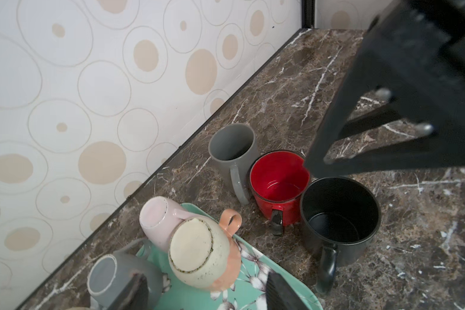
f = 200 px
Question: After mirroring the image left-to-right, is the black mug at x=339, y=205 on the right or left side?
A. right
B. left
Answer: B

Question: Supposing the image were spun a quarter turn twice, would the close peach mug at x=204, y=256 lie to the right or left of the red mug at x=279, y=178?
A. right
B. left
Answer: A

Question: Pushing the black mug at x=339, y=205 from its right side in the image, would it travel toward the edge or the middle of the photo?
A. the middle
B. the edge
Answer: A

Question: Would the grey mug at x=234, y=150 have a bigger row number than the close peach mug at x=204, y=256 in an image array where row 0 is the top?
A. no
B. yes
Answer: A

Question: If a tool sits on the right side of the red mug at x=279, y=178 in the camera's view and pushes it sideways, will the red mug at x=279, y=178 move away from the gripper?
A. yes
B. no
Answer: B

